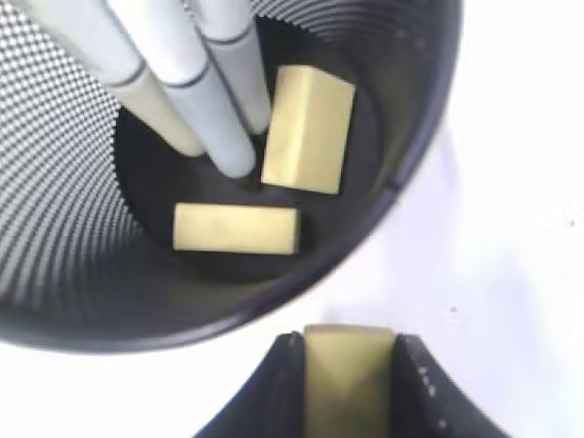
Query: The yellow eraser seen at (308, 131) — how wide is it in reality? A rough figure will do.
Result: around 2 cm
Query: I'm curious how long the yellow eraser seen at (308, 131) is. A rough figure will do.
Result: around 3 cm
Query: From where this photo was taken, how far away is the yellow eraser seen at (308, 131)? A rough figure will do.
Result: around 14 cm
